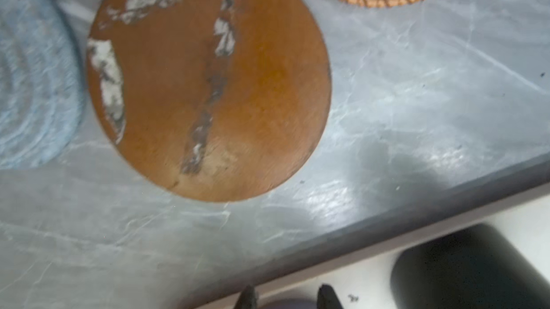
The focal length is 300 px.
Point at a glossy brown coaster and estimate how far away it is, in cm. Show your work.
Position in the image: (211, 75)
Edges: (96, 109), (322, 39)
Apparent size = √((322 - 96)² + (109 - 39)²) = 237 px
Real size ≈ 10.7 cm
Depth = focal length × real size / apparent size = 300 × 10.7 / 237 = 13.5 cm
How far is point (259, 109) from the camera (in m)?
0.142
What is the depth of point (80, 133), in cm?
15.2
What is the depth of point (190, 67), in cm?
13.3
